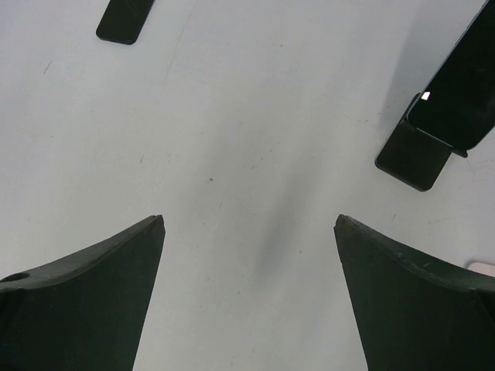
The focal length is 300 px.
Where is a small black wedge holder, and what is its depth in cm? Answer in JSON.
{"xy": [418, 158], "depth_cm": 36.3}
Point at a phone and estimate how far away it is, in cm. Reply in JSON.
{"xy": [124, 20], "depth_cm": 48.0}
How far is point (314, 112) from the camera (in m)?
0.404
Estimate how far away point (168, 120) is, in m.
0.430
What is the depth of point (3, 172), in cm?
44.5
